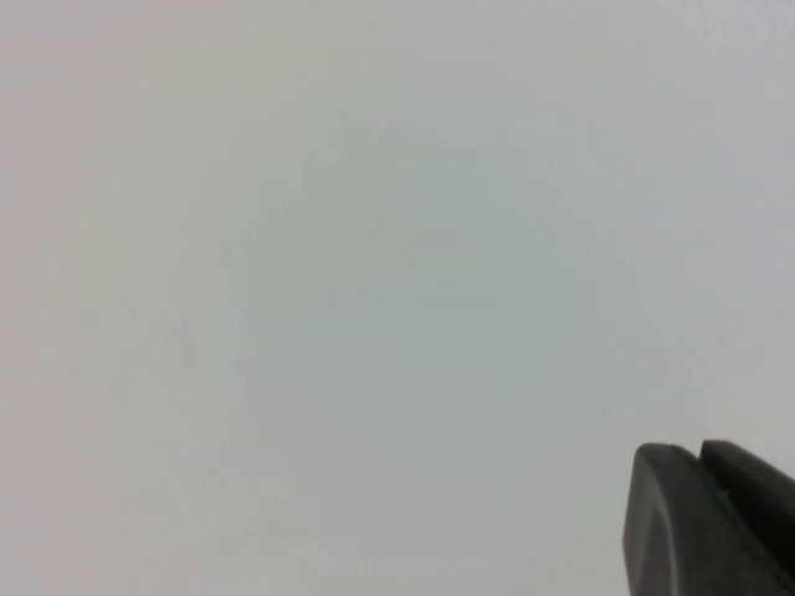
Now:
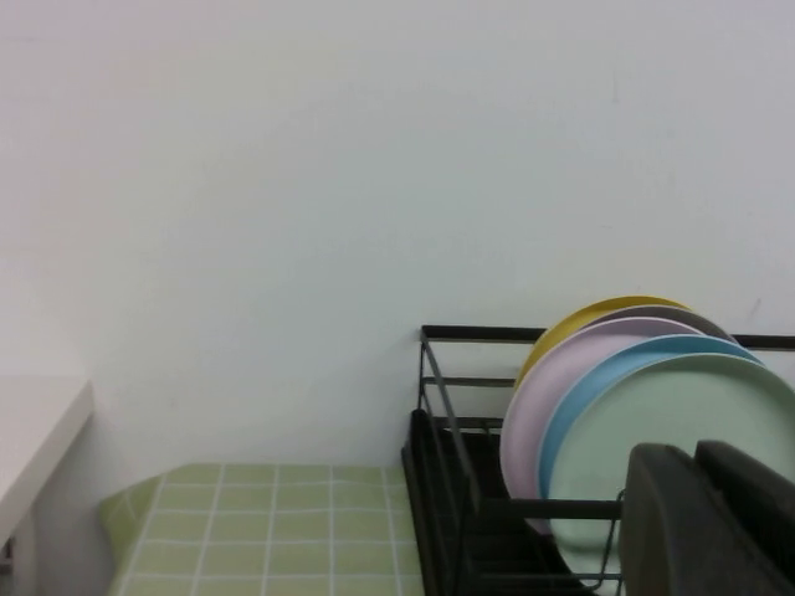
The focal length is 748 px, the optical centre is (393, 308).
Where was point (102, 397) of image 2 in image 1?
out of view
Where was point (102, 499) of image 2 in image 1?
out of view
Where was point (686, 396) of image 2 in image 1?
out of view
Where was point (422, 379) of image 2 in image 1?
out of view
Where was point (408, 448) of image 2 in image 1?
out of view
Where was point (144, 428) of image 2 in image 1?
out of view
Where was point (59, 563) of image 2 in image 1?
out of view
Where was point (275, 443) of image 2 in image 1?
out of view
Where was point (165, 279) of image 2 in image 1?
out of view
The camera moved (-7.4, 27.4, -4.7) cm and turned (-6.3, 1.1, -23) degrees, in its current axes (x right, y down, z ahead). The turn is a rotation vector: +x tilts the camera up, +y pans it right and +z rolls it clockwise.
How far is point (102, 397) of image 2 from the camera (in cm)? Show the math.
Match in image 1: out of view, so can't triangulate
Depth ≈ 74.6 cm
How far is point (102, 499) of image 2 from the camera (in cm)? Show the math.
Match in image 1: out of view, so can't triangulate
Depth ≈ 77.7 cm
